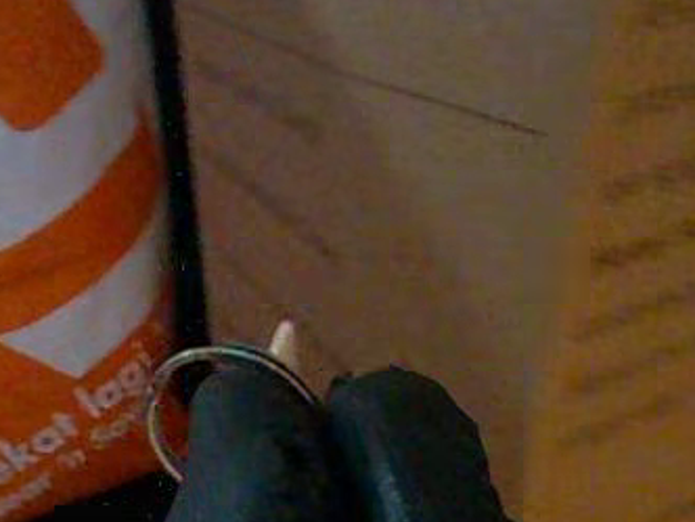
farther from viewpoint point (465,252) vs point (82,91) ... point (82,91)
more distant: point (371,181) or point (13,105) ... point (13,105)
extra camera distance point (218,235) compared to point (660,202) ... 147 mm
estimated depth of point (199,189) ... 322 mm
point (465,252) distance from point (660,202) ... 43 mm
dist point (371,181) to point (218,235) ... 113 mm
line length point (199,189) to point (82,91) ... 57 mm
